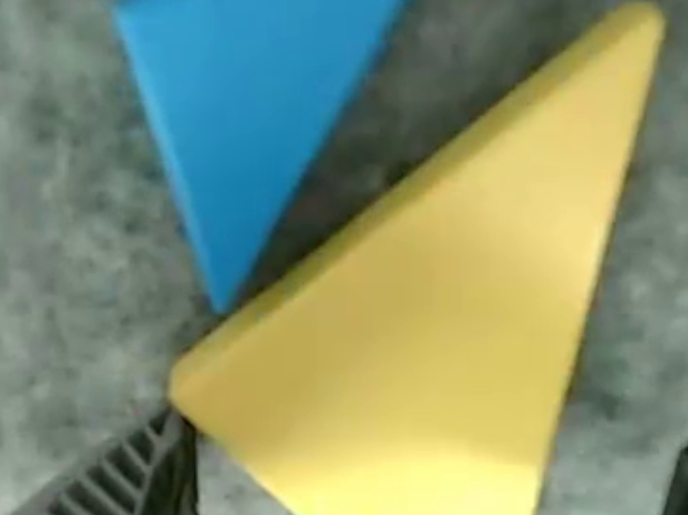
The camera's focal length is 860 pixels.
What's the distance from my viewpoint to the large yellow triangle at 439,371? I need it in m. Roughly is fine.
0.10

I want to know how far the point at 523,124 is from the camera. I need it in m. Roughly is fine.
0.09

How far off is the point at 270,375 from whoever took this picture? I need it in m. Roughly is fine.
0.10

distance camera the point at 335,344
I need it in m. Roughly is fine.
0.10

What distance separates the point at 517,31 from the camera? I need it in m. Roughly is fine.
0.10

